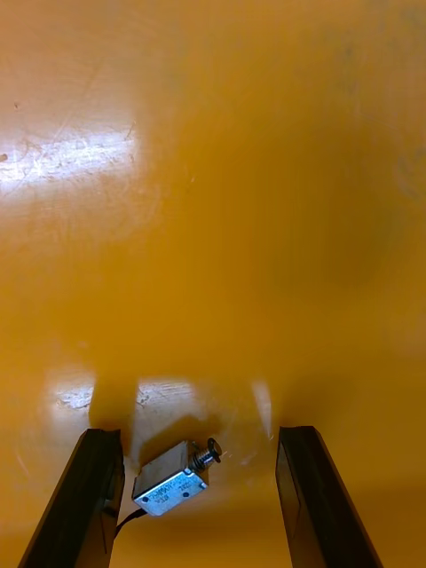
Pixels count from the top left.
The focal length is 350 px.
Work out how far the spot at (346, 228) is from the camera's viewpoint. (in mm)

It's about 83 mm away.

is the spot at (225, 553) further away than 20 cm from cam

No.

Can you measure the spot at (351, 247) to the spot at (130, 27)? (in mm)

About 68 mm.

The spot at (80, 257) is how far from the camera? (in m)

Somewhere near 0.085 m.

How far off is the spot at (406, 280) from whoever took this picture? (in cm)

Its depth is about 8.8 cm.

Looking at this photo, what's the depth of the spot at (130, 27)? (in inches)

Roughly 2.8 in.

